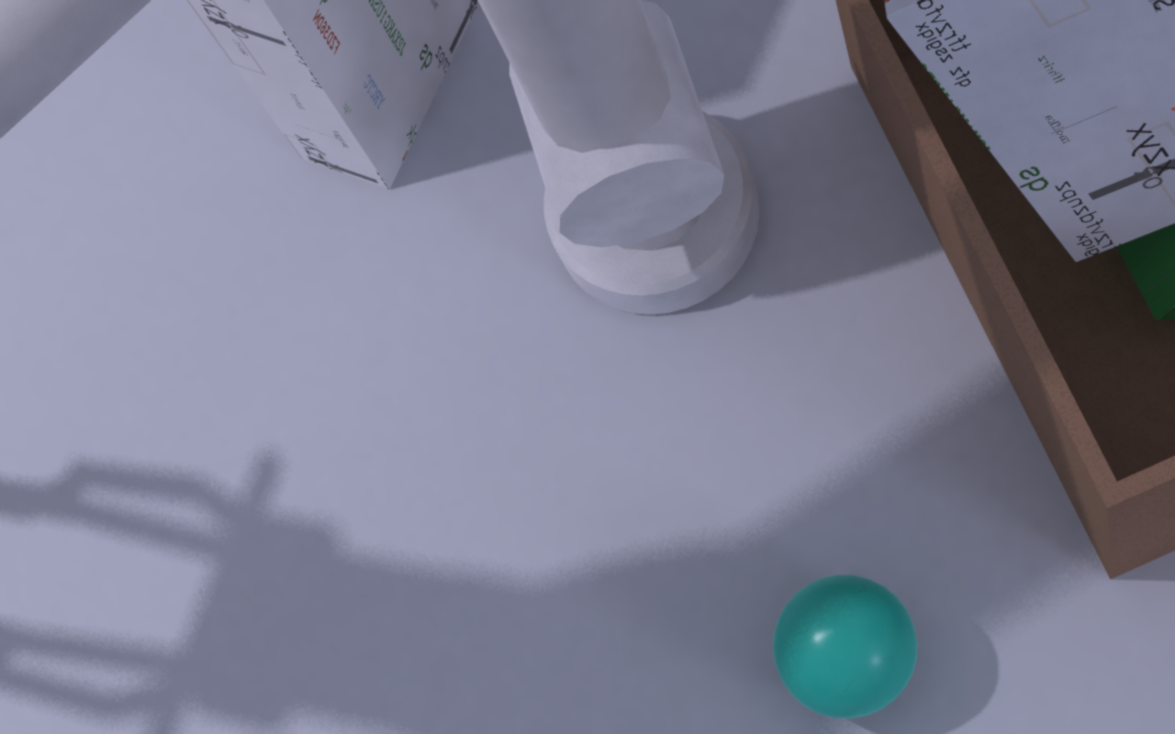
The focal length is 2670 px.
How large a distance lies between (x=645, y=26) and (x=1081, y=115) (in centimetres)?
19.3

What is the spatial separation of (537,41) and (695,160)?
133mm

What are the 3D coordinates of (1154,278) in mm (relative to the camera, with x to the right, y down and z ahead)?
(264, -41, 1242)

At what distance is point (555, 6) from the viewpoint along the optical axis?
1.08 m

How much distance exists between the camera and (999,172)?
1.33m

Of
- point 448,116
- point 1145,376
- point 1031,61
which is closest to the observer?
point 1031,61

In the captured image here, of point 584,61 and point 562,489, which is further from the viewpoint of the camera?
point 562,489

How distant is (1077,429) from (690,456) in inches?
8.92

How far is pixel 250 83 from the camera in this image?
132.8cm

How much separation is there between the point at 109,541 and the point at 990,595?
0.45 meters

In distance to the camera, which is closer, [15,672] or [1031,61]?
[1031,61]

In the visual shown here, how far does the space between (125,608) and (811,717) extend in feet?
1.16

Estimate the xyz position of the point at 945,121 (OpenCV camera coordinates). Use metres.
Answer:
(0.181, -0.124, 1.349)

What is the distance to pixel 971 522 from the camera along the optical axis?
1281mm

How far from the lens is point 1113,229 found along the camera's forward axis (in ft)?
3.97

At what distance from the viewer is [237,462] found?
136.5cm

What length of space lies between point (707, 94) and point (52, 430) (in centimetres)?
38.3

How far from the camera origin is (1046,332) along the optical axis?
51.26 inches

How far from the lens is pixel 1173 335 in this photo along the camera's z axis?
4.229 feet

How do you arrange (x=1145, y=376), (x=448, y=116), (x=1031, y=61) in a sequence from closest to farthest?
(x=1031, y=61), (x=1145, y=376), (x=448, y=116)

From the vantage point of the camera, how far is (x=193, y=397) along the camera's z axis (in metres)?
1.38

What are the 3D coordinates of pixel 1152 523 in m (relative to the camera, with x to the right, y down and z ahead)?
(0.254, 0.070, 1.198)

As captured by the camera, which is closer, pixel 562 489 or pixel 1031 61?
pixel 1031 61
